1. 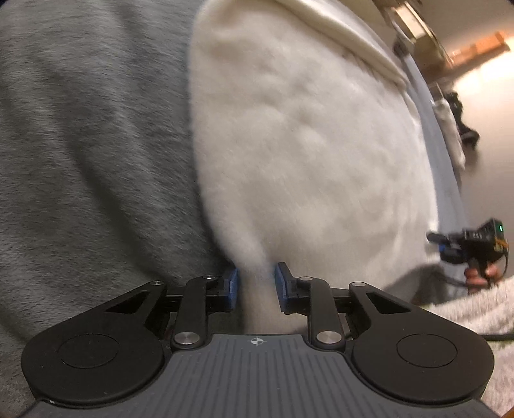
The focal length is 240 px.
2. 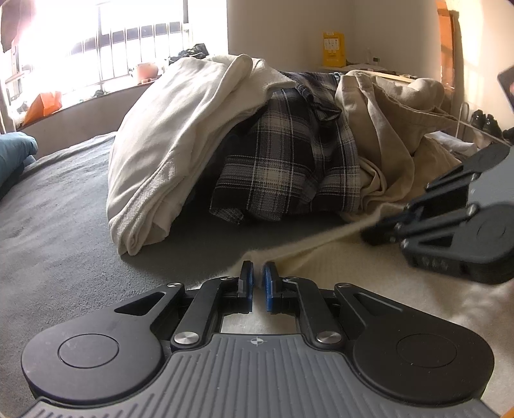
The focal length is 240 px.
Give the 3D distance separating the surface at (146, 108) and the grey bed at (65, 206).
About 20.9 centimeters apart.
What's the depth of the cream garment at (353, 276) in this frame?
Roughly 16.1 centimeters from the viewpoint.
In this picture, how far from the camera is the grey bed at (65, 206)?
It's roughly 29.2 centimeters from the lens.
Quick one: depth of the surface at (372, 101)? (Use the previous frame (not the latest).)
Close to 28.7 centimeters.
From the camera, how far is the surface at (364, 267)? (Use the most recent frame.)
It's 16.7 centimeters away.
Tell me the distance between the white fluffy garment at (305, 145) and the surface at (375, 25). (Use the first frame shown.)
It's about 44.8 centimeters.
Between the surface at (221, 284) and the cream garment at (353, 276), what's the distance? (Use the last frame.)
10.8 centimeters or so.
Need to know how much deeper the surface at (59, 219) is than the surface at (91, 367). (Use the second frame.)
That's about 22.2 centimeters.
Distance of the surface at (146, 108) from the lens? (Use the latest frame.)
Approximately 25.7 centimeters.
